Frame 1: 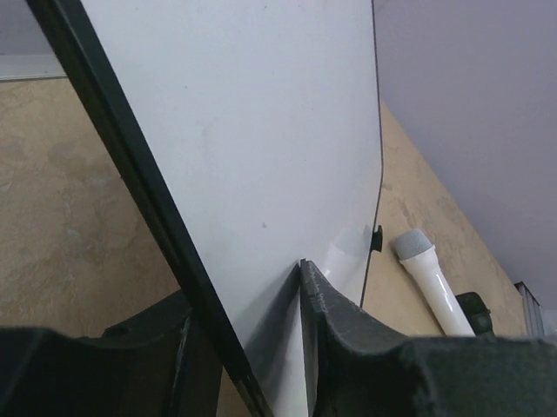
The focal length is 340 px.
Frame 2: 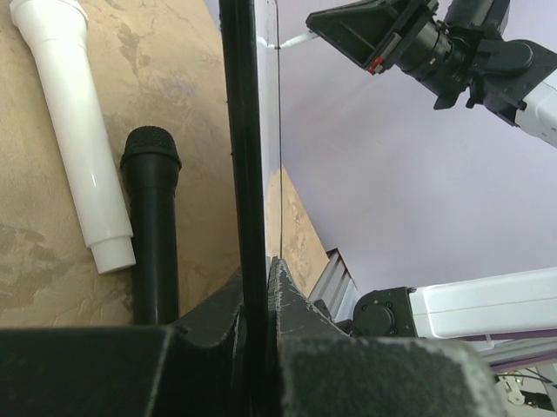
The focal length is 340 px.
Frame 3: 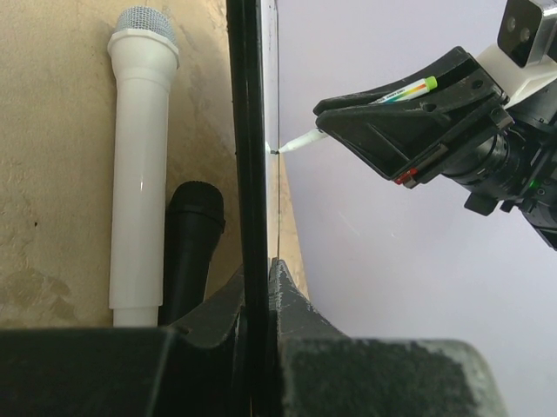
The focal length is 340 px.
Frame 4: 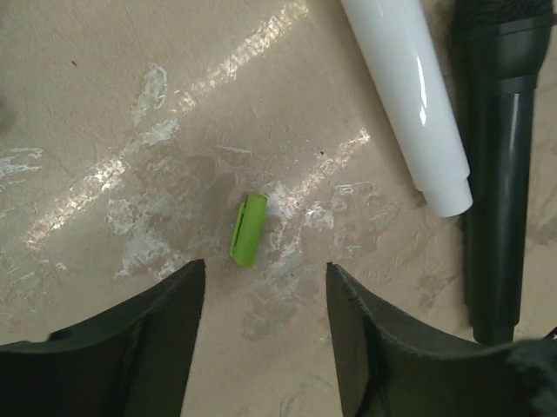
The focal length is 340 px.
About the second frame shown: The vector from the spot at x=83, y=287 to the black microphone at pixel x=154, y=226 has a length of 6.4 centimeters.
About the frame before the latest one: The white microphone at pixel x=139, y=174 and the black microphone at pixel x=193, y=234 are 5.9 centimeters apart.
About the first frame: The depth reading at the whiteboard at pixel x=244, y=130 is 10.3 centimeters.
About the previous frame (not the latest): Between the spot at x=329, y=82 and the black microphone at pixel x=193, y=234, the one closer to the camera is the black microphone at pixel x=193, y=234.
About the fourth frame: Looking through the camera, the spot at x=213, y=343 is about 21.4 centimeters away.
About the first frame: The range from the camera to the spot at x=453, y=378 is 3.3 centimeters.
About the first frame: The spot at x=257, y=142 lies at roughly 11.0 centimeters from the camera.
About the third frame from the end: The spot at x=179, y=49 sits 47.3 centimeters from the camera.
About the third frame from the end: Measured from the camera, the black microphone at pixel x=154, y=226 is 26.2 centimeters away.
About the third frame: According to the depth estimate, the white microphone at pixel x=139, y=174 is 22.0 centimeters from the camera.
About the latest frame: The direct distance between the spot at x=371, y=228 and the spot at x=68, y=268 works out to 17.9 centimeters.
